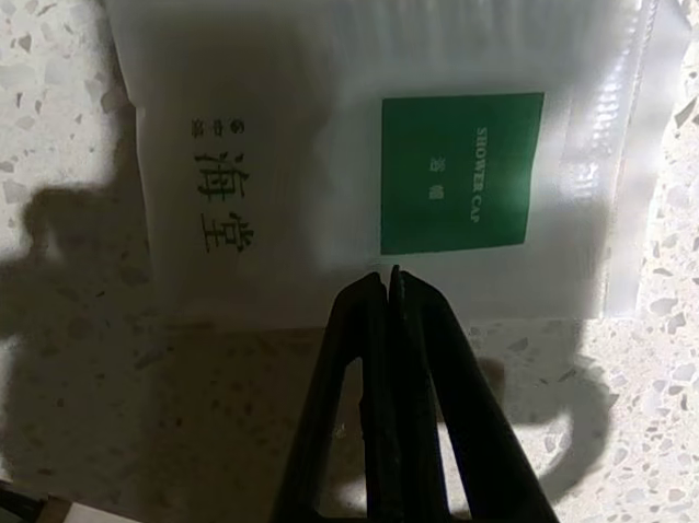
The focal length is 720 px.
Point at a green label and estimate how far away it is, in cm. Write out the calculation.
Position in the image: (457, 138)
Endpoints: (461, 96), (461, 248)
Span in the image = 248 - 96 = 152 px
True span ≈ 2.9 cm
Depth = focal length * true span / span in the image = 720 * 2.9 / 152 = 13.7 cm
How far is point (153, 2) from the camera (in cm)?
11.9
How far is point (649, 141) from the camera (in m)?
0.13
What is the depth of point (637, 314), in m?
0.15
